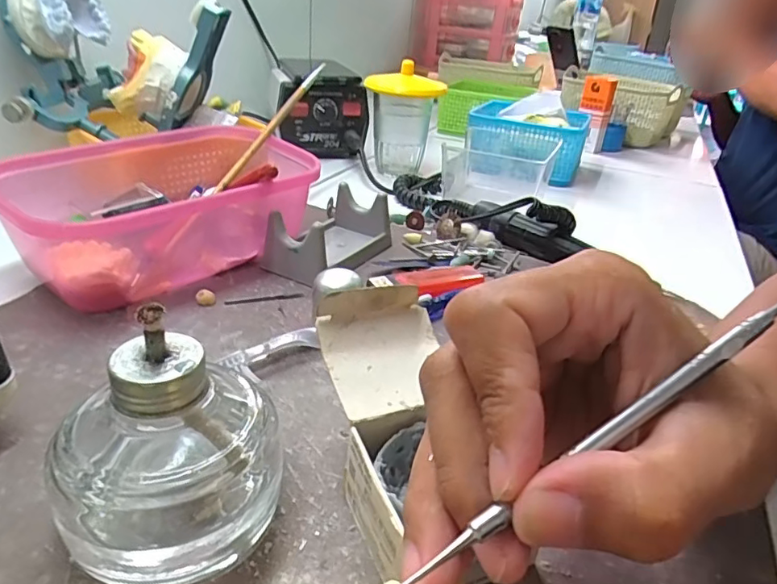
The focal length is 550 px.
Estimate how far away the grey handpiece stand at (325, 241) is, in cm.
39.8
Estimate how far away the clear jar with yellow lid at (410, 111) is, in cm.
60.3
